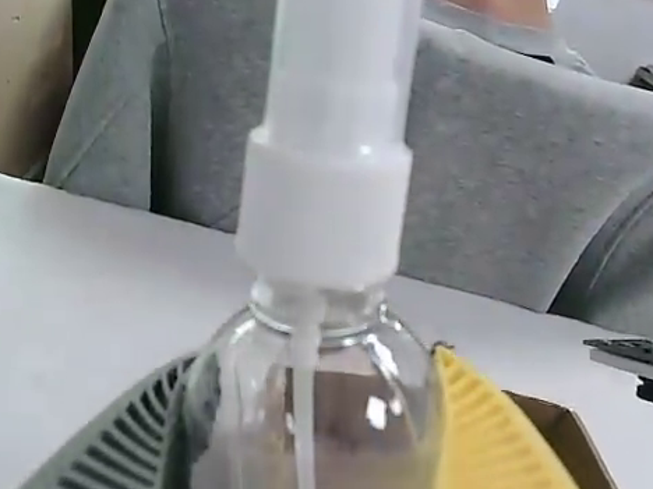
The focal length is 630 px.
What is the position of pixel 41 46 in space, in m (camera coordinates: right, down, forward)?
(-0.630, -0.438, 1.357)

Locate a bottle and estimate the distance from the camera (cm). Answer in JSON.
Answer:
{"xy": [310, 459], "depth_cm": 9.3}

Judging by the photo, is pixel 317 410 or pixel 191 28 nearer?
pixel 317 410

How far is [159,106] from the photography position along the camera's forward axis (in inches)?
16.68

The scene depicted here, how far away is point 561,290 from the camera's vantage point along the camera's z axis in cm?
52.1

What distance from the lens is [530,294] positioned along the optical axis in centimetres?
48.9

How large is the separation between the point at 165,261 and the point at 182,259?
0.012 meters

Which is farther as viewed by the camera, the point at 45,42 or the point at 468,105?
the point at 45,42

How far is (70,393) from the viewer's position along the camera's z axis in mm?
292

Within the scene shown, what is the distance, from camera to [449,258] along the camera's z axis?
46.7 centimetres

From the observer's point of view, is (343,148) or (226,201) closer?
(343,148)

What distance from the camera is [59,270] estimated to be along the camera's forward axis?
0.362 m

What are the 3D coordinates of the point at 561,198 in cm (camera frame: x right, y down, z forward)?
(16.1, -3.2, 44.4)

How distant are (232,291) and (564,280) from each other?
0.915 feet

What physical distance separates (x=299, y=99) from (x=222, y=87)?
13.89 inches

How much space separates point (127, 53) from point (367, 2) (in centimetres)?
35.7

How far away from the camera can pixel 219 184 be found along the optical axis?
1.474 ft

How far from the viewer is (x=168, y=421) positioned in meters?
0.098
